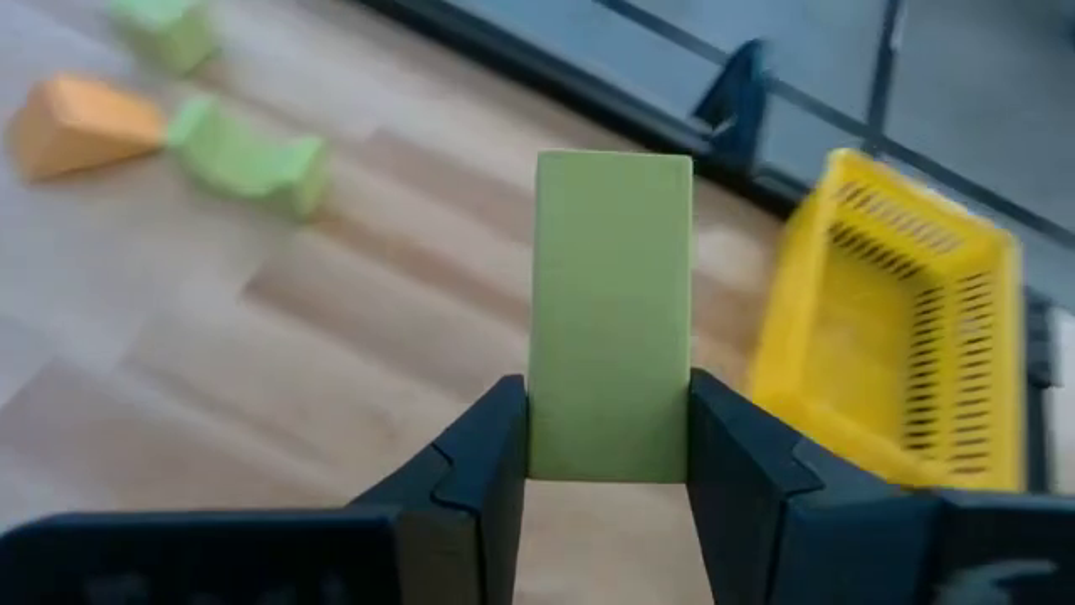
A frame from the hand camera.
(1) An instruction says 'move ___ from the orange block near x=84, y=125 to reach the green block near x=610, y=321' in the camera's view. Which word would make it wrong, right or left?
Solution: left
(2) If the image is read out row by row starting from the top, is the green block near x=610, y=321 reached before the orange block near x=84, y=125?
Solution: no
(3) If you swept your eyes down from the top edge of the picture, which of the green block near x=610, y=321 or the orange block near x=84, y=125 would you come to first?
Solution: the orange block
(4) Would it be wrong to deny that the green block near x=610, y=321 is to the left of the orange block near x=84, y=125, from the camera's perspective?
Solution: no
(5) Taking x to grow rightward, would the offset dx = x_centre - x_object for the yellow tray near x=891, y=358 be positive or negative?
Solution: negative
